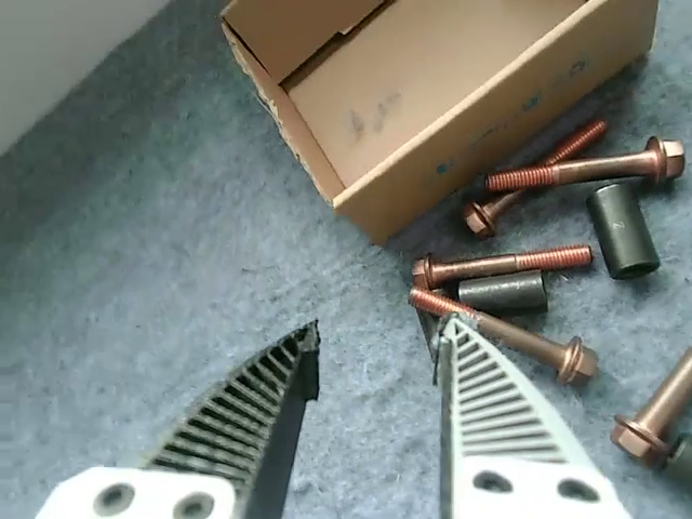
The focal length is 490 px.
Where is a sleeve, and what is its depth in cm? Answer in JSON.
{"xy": [502, 292], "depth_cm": 20.1}
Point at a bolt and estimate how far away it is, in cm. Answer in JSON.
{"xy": [508, 336], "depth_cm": 19.6}
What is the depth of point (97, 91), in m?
0.409
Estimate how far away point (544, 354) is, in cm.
18.9
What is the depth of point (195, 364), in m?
0.281
